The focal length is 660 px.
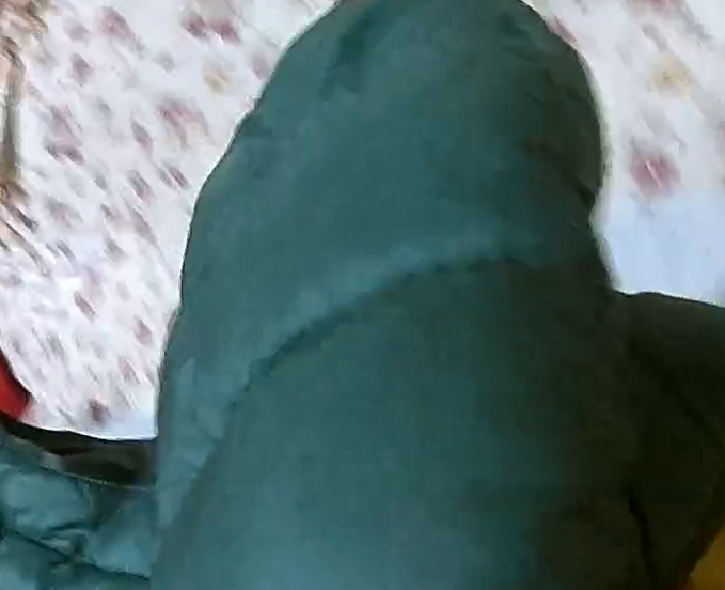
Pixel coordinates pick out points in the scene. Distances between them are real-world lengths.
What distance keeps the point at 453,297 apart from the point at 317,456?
0.023 metres

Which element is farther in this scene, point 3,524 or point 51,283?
point 51,283

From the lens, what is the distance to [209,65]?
51.6cm

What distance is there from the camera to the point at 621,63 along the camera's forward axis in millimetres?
355

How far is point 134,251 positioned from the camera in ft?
2.186

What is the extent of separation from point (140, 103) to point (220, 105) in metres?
0.101

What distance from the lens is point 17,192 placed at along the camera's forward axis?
2.389 ft

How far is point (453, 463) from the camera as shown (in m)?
0.059

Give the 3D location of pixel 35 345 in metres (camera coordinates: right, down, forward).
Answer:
(-0.437, 0.046, 0.813)

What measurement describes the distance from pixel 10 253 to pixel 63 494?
633 mm

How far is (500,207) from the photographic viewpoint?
0.256ft

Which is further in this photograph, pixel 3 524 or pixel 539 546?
pixel 3 524

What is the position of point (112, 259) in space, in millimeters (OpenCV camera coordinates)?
(-274, -51, 701)

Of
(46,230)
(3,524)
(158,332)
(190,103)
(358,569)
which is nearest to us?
(358,569)

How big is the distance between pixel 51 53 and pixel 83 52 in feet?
0.192

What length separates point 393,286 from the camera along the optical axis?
0.243 feet

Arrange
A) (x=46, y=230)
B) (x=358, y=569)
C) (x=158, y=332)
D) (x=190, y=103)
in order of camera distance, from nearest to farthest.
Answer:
(x=358, y=569), (x=190, y=103), (x=158, y=332), (x=46, y=230)

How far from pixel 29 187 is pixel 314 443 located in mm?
770

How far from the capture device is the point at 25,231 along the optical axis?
0.763 m

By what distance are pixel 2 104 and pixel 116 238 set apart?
0.227m

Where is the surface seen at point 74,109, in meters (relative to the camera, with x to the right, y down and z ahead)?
(-0.288, -0.210, 0.624)

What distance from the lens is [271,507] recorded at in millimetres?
61

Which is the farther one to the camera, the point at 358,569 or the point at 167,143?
the point at 167,143
